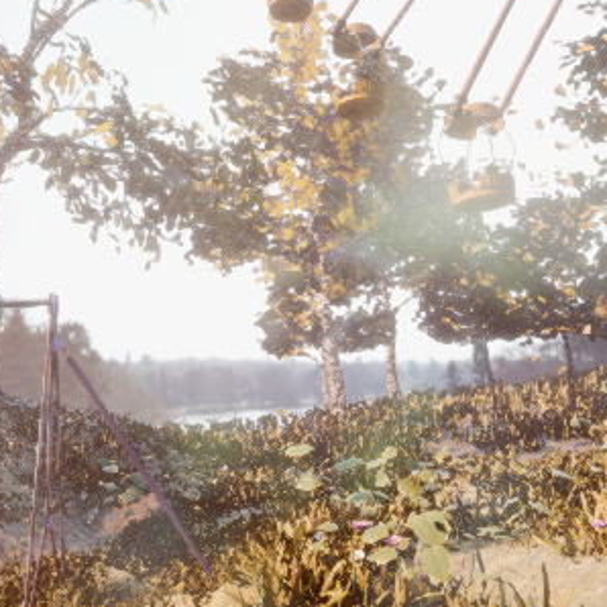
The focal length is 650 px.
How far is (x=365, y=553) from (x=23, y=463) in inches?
648

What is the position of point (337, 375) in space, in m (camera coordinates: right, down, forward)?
(2.56, 5.25, 49.42)

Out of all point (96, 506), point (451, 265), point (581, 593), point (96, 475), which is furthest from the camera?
point (451, 265)

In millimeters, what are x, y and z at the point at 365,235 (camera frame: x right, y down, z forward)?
(4873, -5495, 50551)

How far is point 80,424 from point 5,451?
3.82 m

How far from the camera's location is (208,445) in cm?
2993

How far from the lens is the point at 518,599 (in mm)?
8743

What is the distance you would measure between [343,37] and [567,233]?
729 inches

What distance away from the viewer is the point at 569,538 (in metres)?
13.8

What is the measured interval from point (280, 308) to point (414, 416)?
53.9 ft

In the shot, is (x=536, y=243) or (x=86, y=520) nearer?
(x=86, y=520)

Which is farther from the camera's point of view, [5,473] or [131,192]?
[131,192]

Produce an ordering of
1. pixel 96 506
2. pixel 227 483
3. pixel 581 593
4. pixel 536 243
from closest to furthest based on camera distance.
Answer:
1. pixel 581 593
2. pixel 96 506
3. pixel 227 483
4. pixel 536 243

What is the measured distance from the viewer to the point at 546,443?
29.8m

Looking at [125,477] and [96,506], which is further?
[125,477]

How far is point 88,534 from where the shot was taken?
855 inches

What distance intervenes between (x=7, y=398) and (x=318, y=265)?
27.9m

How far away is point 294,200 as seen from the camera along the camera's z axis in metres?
43.5

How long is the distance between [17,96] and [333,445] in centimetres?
2155

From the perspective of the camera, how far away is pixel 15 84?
85.6 ft

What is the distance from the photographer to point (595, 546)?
13301mm

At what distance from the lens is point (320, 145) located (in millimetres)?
42969

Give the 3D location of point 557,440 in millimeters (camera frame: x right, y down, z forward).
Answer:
(11447, 6083, 29660)
